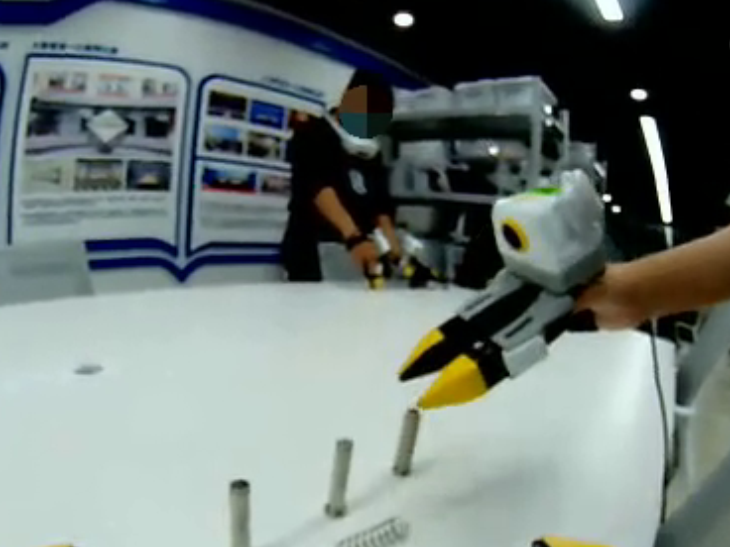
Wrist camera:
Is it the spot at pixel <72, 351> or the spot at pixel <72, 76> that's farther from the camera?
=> spot at pixel <72, 76>
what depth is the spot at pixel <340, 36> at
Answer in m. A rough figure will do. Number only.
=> 2.9
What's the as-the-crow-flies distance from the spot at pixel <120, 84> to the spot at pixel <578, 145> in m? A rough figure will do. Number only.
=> 3.2
